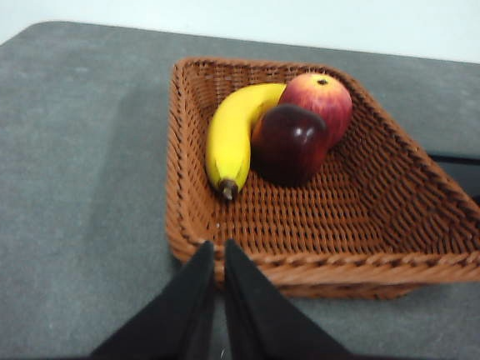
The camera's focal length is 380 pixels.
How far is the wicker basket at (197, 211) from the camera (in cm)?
25.7
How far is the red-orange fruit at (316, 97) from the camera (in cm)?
34.8
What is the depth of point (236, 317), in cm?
9.5
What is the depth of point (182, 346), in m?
0.072
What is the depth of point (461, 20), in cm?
69.1
